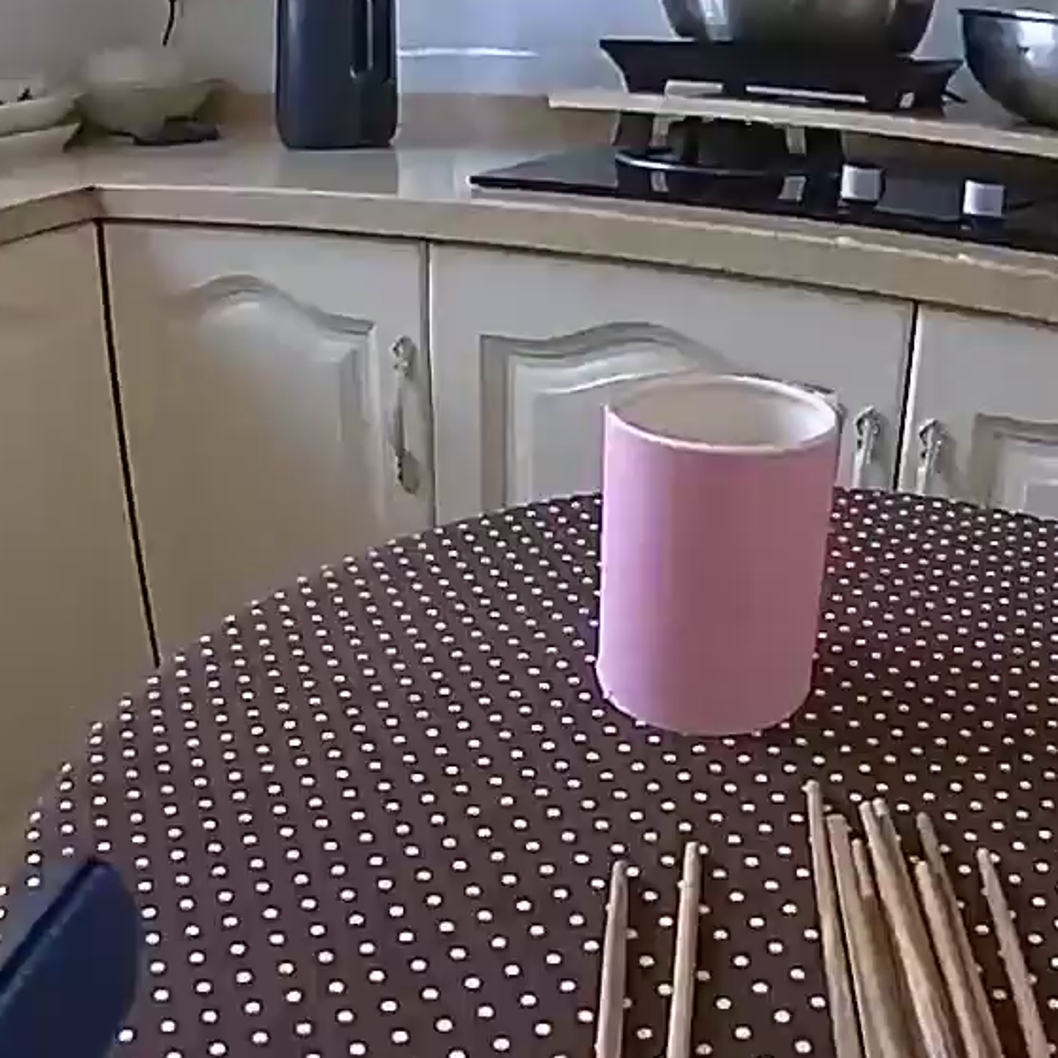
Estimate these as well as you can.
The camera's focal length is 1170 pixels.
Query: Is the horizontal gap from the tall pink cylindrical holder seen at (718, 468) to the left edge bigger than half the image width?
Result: yes
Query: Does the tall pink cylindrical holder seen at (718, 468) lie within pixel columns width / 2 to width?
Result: yes
